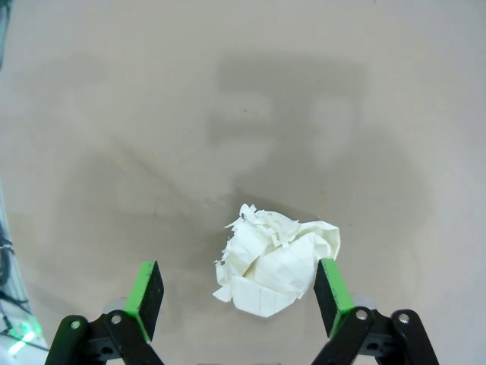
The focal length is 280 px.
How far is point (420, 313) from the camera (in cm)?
16.0
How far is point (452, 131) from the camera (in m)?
0.129
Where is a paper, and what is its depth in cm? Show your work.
Position in the image: (272, 254)
Endpoints: (224, 248), (314, 275)
Size in pixels = sqrt((314 - 224)^2 + (275 - 248)^2) = 94 px
True size ≈ 4.6 cm
Distance = focal length * true size / size in pixels = 280 * 4.6 / 94 = 13.7 cm
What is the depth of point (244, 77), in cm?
13.6
